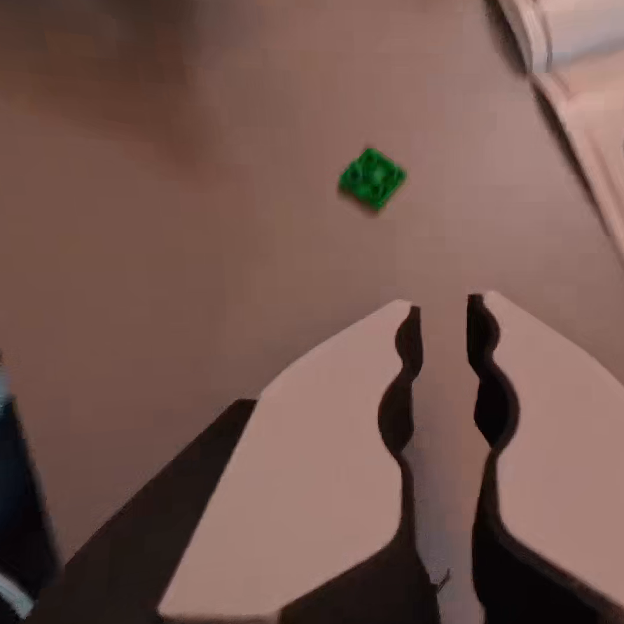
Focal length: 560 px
Along the viewing direction, how far away is the spot at (90, 549)?
0.077 meters.
Give me the range from the camera to the spot at (391, 356).
0.103 meters.
So how far away from us is the spot at (479, 347) in this picture?
0.119 meters.
Which of the two, the spot at (25, 602) or the spot at (339, 369), is further from the camera?
The spot at (25, 602).
